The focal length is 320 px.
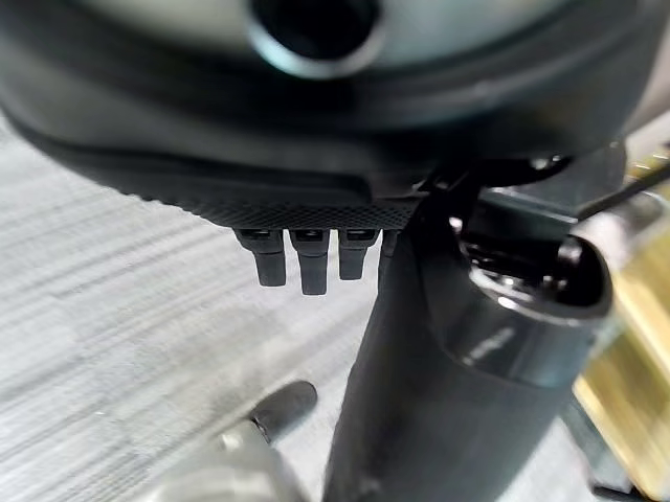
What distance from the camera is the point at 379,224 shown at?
0.09 meters

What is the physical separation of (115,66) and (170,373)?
0.54 m

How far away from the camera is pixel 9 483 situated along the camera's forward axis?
405mm

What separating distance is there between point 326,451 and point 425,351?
55.9 centimetres

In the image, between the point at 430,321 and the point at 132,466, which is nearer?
the point at 430,321

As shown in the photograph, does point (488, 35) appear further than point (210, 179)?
No

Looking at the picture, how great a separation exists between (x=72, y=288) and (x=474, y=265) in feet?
1.96

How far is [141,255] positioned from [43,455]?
298mm

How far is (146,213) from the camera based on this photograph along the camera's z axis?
519 mm

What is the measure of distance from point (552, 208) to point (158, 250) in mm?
572

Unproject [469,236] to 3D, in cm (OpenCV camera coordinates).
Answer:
(2.3, -0.5, 6.2)

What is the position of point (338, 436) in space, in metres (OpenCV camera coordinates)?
(-0.003, 0.051, 0.095)

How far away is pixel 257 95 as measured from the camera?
0.05 meters

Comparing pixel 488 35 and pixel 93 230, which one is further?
pixel 93 230

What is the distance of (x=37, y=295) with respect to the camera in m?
0.45

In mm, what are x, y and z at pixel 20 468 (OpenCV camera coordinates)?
(-442, 274, 413)

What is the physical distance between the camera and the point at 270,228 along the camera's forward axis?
0.10 m

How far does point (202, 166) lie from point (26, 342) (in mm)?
587

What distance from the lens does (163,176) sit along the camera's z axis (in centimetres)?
6.0

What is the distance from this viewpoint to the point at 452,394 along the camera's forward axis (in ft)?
0.20

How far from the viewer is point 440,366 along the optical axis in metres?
0.06

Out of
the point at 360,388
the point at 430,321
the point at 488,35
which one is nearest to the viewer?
the point at 488,35

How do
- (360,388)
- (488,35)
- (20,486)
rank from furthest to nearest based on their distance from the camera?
(20,486)
(360,388)
(488,35)
